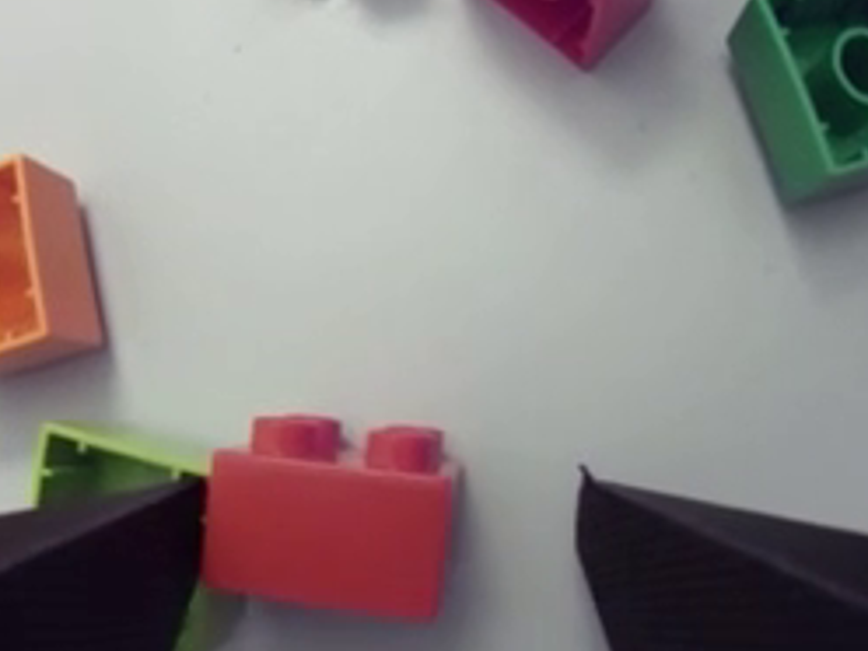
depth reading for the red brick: 9.7 cm
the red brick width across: 3.1 cm
